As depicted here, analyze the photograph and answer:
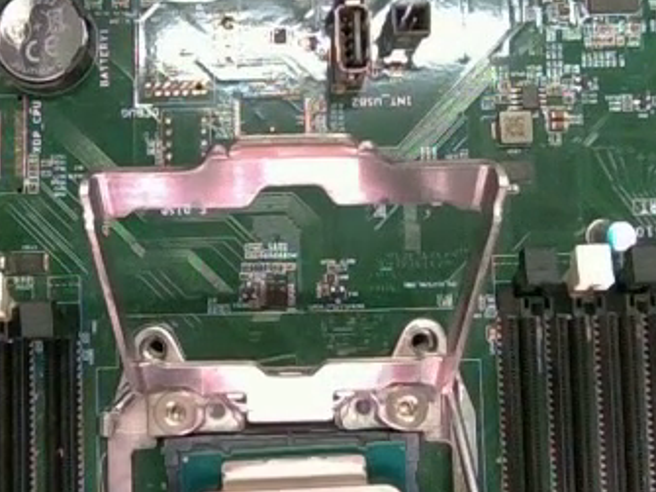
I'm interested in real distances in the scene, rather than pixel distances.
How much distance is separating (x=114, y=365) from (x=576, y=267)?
9.4cm

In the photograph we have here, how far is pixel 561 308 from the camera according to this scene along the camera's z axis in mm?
159

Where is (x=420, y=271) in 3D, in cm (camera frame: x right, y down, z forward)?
(1.9, 0.5, 16.5)

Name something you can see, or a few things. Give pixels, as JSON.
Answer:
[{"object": "cpu cover", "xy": [298, 171]}]

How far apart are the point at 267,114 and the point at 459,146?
41 millimetres

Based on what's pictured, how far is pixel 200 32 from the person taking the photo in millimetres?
165

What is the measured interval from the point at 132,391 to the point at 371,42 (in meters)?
0.085

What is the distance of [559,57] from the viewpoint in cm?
17.0

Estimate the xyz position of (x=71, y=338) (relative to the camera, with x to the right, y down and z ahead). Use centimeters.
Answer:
(-5.3, 1.9, 15.7)

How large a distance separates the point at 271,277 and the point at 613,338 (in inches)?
2.76

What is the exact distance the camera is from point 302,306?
16.3cm

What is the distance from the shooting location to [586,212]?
169 millimetres

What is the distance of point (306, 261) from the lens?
164mm

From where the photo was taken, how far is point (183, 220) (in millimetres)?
162

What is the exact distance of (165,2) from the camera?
0.164 m
